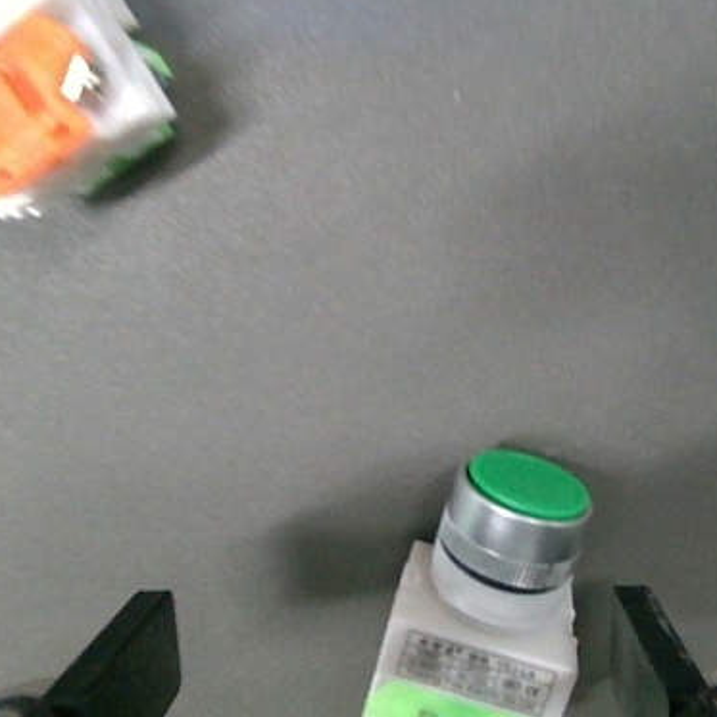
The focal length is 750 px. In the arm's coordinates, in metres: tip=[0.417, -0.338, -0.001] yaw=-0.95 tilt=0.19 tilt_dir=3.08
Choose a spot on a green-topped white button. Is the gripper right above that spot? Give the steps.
Green-topped white button: pixel (487, 625)
Spot straight below the gripper: (397, 637)
Error right in the picture ≈ 0.021 m
Error up in the picture ≈ 0.017 m
Picture right, in the arm's axes = (cos(yaw), sin(yaw)) = (cos(-0.95), sin(-0.95)) = (0.582, -0.813)
Picture up, in the arm's axes = (-sin(yaw), cos(yaw)) = (0.813, 0.582)
Move = error right · picture right + error up · picture up = 0.021 · (0.582, -0.813) + 0.017 · (0.813, 0.582) = (0.026, -0.007) m
New position = tip + move = (0.417, -0.338) + (0.026, -0.007) = (0.443, -0.345) m
Distance to move = √(0.026² + (-0.007)²) = 0.027 m
Lined up (within 0.02 m)? 0.027 ≥ 0.02, so no
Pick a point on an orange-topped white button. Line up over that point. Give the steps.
Orange-topped white button: pixel (6, 70)
Spot straight below the gripper: (397, 637)
Error right in the picture ≈ -0.057 m
Error up in the picture ≈ 0.117 m
Picture right, in the arm's axes = (cos(yaw), sin(yaw)) = (cos(-0.95), sin(-0.95)) = (0.582, -0.813)
Picture up, in the arm's axes = (-sin(yaw), cos(yaw)) = (0.813, 0.582)
Move = error right · picture right + error up · picture up = -0.057 · (0.582, -0.813) + 0.117 · (0.813, 0.582) = (0.062, 0.114) m
New position = tip + move = (0.417, -0.338) + (0.062, 0.114) = (0.479, -0.224) m
Distance to move = √(0.062² + 0.114²) = 0.130 m
Lined up already (within 0.02 m)? 0.130 ≥ 0.02, so no
